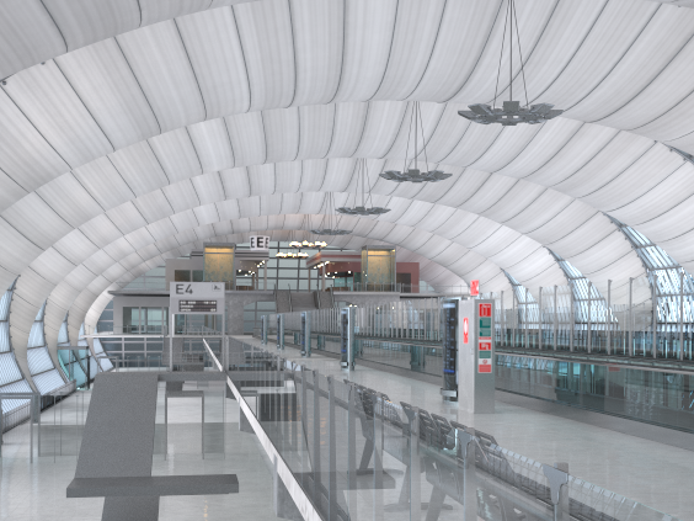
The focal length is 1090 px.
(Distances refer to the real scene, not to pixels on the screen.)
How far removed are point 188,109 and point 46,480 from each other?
16.4m

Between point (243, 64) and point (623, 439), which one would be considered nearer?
point (623, 439)

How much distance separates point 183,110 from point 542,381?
32038 mm

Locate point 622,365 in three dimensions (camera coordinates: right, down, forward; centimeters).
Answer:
(367, 139, 1431)

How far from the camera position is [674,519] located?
2.09 m

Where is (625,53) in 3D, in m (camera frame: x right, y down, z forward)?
(11.73, -8.69, 45.73)

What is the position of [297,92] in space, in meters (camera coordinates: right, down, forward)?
(-2.13, -7.26, 48.25)

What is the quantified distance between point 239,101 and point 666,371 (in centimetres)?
3696

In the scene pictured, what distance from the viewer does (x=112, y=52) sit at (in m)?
42.0

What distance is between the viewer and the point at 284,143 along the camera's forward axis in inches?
2553

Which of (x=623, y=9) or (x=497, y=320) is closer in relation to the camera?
(x=497, y=320)

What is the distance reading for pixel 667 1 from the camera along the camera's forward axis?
36441 mm

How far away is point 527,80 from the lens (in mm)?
48299

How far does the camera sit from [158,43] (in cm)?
4233

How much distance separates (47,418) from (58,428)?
0.66 m

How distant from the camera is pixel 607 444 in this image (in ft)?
41.8

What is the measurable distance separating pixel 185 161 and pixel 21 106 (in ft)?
72.0

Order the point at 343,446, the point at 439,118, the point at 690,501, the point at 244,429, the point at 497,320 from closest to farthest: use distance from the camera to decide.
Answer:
the point at 343,446, the point at 690,501, the point at 244,429, the point at 497,320, the point at 439,118

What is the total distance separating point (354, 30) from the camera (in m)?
43.9

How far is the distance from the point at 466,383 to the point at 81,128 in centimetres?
3099

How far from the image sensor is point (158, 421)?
50.9m

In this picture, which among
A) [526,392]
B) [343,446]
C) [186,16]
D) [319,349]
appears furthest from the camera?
[319,349]

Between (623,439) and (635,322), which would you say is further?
(635,322)
